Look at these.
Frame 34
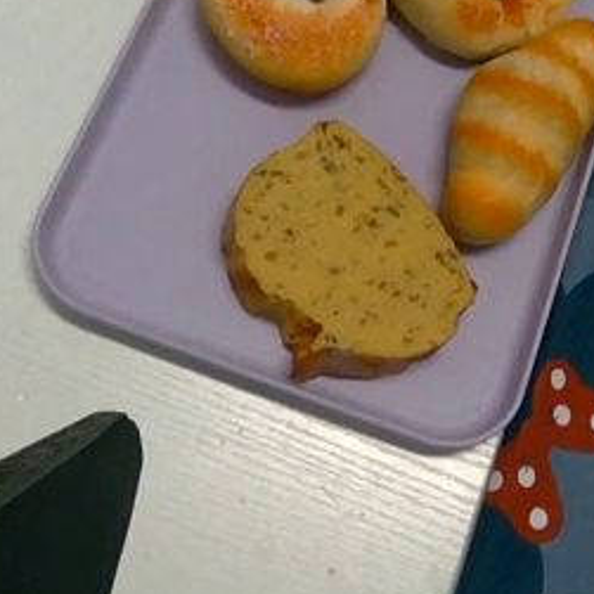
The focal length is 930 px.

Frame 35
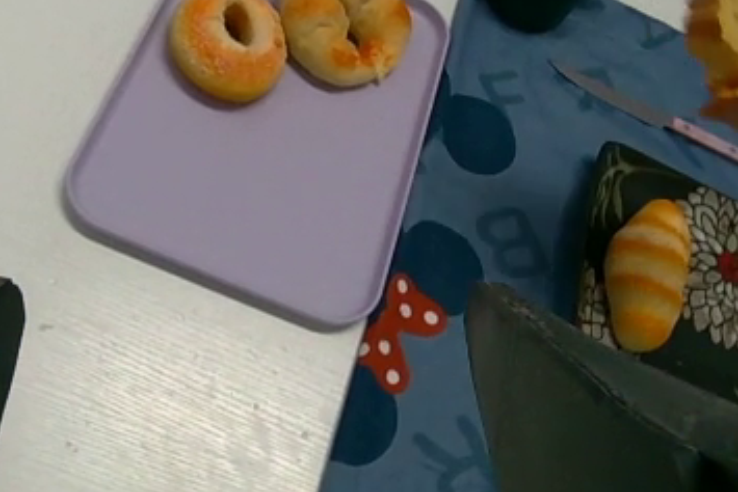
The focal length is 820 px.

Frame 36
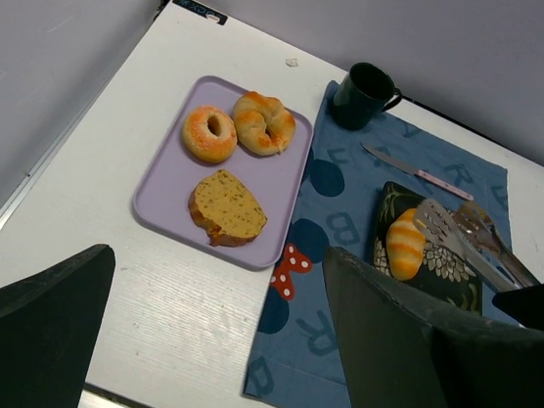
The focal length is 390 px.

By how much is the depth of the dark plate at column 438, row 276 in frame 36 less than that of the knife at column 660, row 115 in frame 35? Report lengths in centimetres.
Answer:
10.1 centimeters
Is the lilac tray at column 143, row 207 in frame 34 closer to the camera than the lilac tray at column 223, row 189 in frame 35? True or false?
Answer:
true
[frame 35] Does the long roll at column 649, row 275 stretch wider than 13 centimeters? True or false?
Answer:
false
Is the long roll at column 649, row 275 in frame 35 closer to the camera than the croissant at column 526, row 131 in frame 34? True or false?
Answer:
false
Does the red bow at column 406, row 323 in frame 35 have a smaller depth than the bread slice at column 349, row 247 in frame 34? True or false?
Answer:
false
